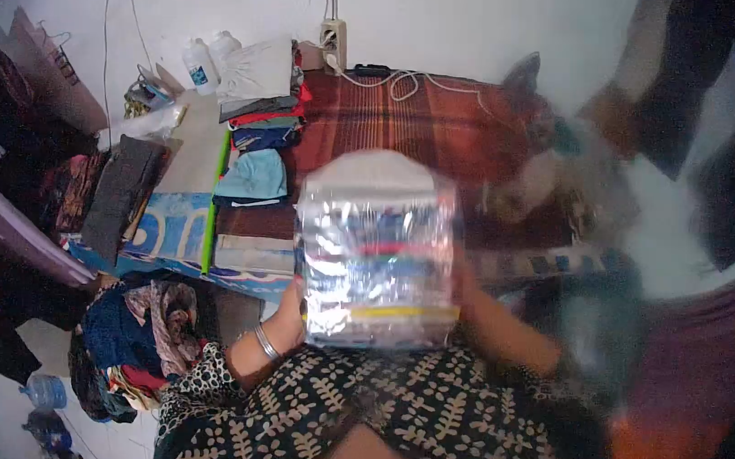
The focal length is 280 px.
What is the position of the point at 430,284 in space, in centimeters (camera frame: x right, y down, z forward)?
(6.7, 5.8, 28.6)

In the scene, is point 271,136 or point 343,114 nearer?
point 271,136

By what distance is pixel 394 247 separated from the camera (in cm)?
27.6

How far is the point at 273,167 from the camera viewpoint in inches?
22.70

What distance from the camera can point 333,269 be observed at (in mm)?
283

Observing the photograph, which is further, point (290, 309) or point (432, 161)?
point (432, 161)

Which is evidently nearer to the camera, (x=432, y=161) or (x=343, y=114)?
(x=432, y=161)

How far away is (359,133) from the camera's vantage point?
69.2cm

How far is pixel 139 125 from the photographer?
707 millimetres

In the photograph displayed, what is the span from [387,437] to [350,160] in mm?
268

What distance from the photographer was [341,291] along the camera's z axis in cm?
29.0

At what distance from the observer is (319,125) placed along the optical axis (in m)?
0.70

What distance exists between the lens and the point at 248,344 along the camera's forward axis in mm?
309

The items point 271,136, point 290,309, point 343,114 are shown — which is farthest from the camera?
point 343,114

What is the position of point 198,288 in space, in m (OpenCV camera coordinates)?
(-0.645, 0.232, 0.916)

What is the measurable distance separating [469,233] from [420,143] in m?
0.26

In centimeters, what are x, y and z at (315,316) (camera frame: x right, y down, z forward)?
(-5.6, 9.7, 29.7)

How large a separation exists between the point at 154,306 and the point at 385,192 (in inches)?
34.60

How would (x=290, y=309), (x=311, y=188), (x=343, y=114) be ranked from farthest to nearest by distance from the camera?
(x=343, y=114) → (x=290, y=309) → (x=311, y=188)

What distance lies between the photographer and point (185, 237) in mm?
568

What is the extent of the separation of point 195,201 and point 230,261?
195mm

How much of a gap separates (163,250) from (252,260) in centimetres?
24.6

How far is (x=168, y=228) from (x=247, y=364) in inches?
18.97
